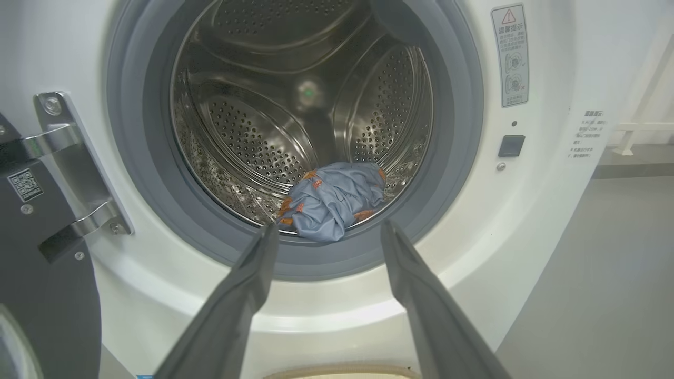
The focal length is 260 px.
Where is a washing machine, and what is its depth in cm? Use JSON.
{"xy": [543, 221], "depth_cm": 27.7}
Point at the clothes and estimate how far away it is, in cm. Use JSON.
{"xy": [334, 199], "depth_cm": 36.1}
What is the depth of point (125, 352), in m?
0.333
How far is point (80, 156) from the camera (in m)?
0.208
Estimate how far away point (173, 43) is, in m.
0.203
